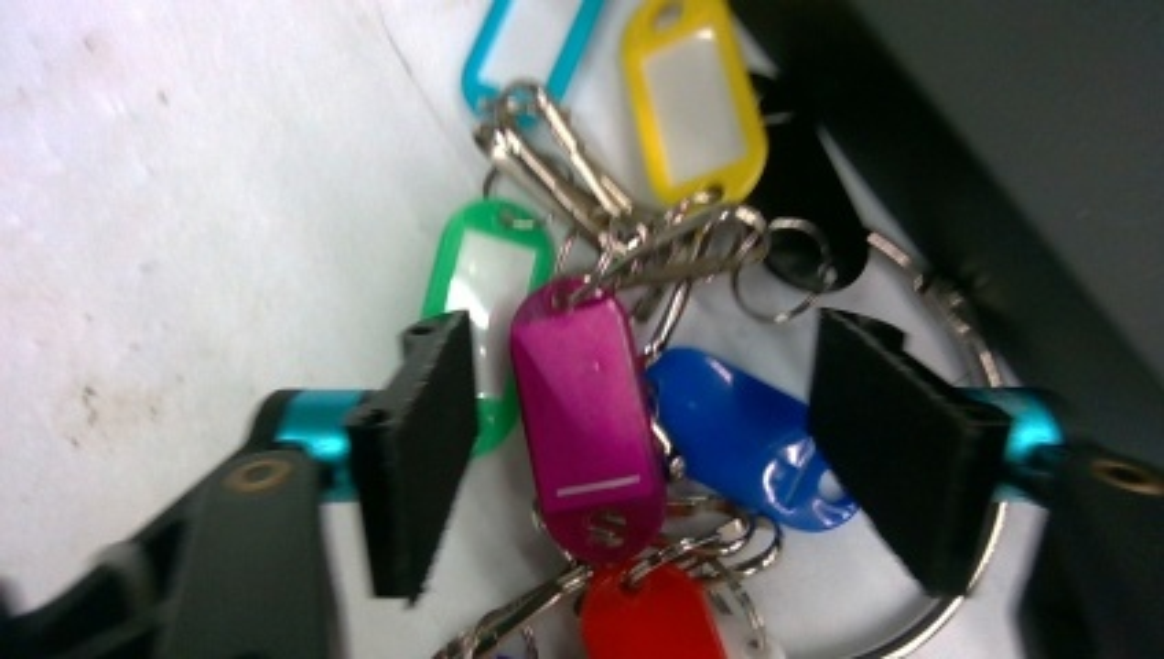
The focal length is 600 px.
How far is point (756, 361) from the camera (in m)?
0.115
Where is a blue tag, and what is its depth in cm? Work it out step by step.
Pixel: (742, 432)
Edges: (725, 496), (778, 390)
Size in pixels = sqrt((778 - 725)^2 + (496 - 390)^2) = 119 px
Real size: about 2.1 cm
Distance = focal length * real size / size in pixels = 600 * 2.1 / 119 = 10.6 cm
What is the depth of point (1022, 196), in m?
0.085
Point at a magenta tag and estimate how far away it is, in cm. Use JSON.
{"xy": [583, 413], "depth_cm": 10.0}
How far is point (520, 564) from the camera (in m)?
0.113
